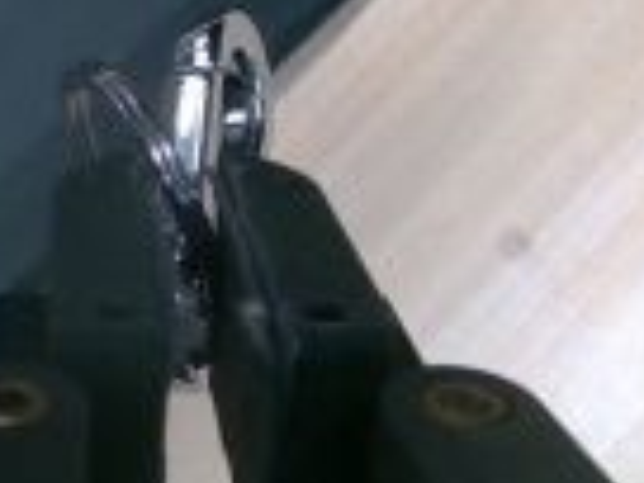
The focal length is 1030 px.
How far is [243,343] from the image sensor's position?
0.090 m

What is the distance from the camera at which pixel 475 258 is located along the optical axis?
21.3 cm

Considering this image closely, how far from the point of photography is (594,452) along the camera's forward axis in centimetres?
22.2

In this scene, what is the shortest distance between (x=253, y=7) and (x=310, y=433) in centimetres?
12.6

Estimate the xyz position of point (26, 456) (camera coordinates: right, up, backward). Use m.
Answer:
(-0.019, -0.014, -0.066)

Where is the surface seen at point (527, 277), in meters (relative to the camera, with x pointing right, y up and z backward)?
(0.038, -0.007, -0.217)

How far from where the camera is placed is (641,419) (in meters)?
0.225

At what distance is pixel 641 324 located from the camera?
0.739 ft

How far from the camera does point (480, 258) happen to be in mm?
213

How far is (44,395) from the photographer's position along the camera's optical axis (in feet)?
0.237

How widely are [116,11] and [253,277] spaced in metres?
0.109

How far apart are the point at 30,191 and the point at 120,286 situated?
0.336 ft

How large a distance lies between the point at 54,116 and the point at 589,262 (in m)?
0.110

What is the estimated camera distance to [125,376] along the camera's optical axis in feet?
0.262
